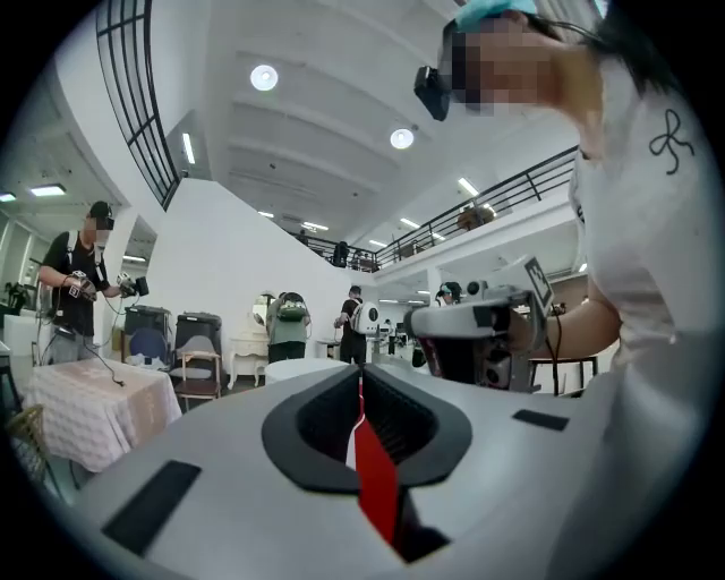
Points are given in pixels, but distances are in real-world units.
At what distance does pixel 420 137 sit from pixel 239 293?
4743 mm

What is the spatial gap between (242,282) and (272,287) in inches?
17.71

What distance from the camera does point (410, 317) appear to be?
150mm

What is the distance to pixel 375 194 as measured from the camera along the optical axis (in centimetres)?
479.3

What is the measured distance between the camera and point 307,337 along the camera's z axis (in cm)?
192.1

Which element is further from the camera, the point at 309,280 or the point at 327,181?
the point at 327,181

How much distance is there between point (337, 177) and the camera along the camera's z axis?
13.869 ft

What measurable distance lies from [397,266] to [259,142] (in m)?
4.722

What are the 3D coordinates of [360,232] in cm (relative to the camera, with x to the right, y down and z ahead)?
(-4.8, -207.8, 618.2)

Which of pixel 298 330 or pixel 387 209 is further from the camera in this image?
pixel 387 209

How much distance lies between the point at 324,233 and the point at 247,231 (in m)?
3.945

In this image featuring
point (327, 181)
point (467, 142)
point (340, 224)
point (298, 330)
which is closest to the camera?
point (298, 330)

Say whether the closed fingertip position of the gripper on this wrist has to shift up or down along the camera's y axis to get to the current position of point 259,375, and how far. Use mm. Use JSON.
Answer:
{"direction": "down", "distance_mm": 1130}

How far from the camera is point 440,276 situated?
3.617 metres

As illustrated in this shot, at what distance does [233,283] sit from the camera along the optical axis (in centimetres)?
216.8

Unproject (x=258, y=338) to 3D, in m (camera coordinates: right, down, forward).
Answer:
(-1.383, 0.667, 2.046)

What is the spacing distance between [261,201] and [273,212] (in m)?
0.622

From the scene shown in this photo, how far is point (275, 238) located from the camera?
2.679 meters

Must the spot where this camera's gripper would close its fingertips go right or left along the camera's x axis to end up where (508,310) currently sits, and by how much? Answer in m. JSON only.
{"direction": "right", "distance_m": 0.145}

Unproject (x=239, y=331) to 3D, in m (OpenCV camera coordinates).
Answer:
(-1.715, 0.602, 2.065)

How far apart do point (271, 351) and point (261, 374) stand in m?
0.702

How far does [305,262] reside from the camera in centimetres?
290.4

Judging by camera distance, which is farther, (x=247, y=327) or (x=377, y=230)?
(x=377, y=230)

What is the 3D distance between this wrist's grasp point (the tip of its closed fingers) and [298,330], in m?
1.890

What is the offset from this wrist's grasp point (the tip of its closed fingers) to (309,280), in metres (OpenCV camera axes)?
(-0.911, -0.195, 2.770)

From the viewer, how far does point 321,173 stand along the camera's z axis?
4.098m

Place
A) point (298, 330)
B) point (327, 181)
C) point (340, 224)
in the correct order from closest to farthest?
point (298, 330) < point (327, 181) < point (340, 224)
